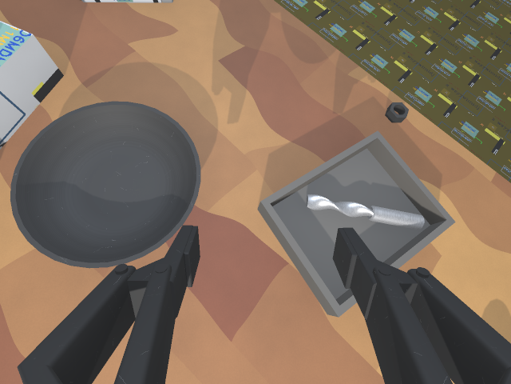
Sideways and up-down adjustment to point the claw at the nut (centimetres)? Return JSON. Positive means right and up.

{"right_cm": 12.7, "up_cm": 4.7}

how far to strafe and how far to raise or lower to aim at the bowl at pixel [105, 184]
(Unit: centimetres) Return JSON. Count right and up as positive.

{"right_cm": -11.4, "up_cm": 0.5}

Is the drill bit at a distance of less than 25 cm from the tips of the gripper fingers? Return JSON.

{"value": true}

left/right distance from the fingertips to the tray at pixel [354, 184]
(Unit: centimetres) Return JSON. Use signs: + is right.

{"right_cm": 7.5}

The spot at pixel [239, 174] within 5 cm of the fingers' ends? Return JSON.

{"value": false}

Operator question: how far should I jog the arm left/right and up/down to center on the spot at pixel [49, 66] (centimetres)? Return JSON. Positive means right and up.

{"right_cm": -16.5, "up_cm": 8.3}

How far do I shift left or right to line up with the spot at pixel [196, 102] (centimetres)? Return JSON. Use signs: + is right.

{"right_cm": -5.6}

